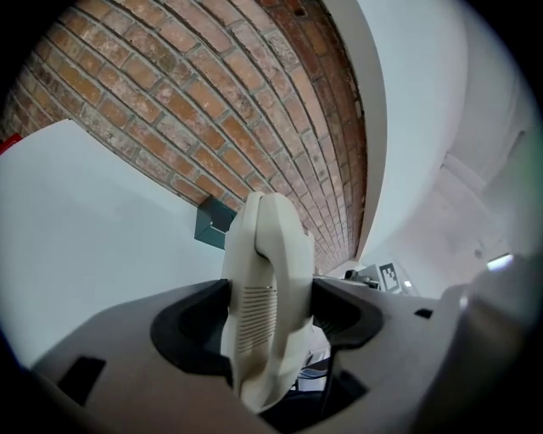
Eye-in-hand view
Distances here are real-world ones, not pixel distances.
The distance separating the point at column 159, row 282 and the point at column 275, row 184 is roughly 451 mm.
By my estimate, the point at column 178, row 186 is 351 mm from the camera.
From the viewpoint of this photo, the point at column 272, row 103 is 284 mm away.
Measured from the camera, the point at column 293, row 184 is 508 mm away.
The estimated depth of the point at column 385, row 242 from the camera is 2074 mm.
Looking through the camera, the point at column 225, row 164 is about 363 mm away.
